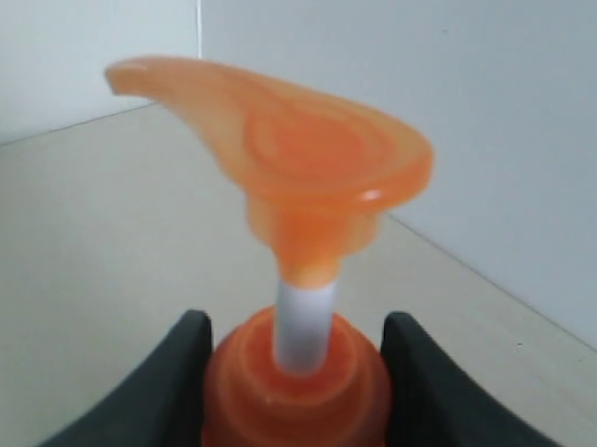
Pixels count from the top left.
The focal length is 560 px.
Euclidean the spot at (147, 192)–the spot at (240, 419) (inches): 19.8
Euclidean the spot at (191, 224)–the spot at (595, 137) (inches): 13.6
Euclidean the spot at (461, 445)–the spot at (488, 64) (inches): 14.4
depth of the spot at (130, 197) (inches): 22.4
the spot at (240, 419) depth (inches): 3.9
